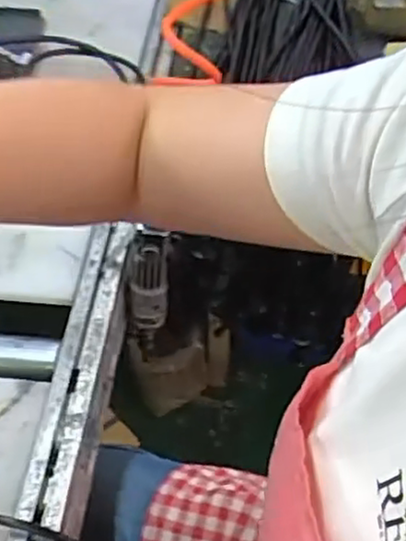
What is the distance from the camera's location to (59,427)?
24.18 inches

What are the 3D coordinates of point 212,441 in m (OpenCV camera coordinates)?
(0.019, 0.354, 1.417)

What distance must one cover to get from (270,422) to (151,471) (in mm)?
742

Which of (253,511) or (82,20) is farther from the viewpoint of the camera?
(82,20)

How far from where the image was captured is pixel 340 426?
29.7 centimetres

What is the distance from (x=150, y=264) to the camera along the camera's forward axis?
0.72 meters

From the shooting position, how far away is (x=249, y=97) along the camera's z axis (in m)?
0.38

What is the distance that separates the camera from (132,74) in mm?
970

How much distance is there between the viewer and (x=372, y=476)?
11.28 inches

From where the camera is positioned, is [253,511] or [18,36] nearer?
[253,511]

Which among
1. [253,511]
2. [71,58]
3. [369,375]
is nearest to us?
[369,375]

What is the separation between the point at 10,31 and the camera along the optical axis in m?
0.97

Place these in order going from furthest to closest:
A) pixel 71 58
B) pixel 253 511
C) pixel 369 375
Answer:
pixel 71 58 → pixel 253 511 → pixel 369 375

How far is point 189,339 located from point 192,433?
0.21 metres

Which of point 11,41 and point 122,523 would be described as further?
point 11,41

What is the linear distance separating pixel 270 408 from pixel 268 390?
37mm

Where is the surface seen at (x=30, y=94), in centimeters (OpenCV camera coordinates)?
(-8.6, -8.8, 35.0)

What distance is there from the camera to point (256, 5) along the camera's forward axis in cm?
107.5

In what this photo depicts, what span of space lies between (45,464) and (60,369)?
0.323 ft

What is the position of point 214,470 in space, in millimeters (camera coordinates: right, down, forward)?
(12, 211, 720)

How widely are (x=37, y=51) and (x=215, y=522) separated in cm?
65.3

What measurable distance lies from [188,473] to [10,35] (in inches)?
25.18

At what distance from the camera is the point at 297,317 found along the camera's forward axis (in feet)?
3.46
